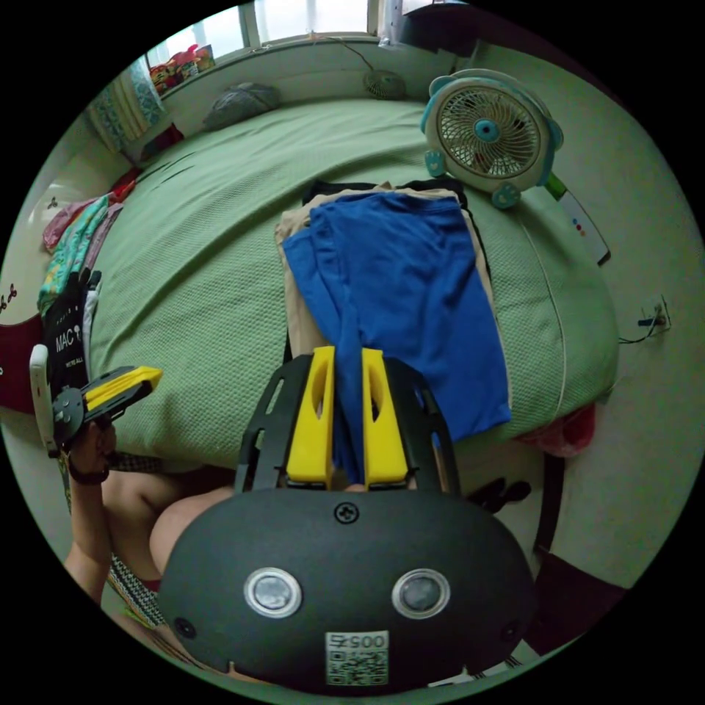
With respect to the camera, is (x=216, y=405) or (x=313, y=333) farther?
(x=216, y=405)

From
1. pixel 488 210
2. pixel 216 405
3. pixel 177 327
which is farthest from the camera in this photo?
pixel 488 210

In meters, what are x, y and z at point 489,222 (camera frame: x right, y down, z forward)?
(0.277, -0.278, 0.316)

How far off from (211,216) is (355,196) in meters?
0.355

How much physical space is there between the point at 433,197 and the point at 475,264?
4.92 inches

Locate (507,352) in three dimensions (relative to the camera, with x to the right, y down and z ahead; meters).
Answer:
(0.237, -0.007, 0.270)

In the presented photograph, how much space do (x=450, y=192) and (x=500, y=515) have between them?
1.207 metres

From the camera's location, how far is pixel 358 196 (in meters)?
0.249

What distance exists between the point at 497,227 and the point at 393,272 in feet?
1.014

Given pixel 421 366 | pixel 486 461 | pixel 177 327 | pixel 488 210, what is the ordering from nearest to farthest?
pixel 421 366, pixel 177 327, pixel 488 210, pixel 486 461

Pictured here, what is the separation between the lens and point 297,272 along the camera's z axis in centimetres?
24.2

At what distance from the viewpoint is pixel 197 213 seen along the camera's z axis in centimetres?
33.3

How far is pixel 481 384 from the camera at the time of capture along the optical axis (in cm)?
22.8

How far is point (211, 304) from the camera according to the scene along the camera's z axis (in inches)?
11.46

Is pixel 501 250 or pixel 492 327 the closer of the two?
pixel 492 327

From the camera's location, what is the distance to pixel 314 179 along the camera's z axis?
1.009 feet

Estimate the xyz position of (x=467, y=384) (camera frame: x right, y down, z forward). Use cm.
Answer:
(13.8, 3.3, 22.9)

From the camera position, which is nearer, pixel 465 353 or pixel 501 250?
pixel 465 353

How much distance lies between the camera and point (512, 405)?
0.865 feet

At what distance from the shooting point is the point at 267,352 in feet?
0.879

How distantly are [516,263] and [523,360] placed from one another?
0.190 m

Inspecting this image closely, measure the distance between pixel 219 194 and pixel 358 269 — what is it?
0.459m

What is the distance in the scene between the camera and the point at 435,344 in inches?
9.17
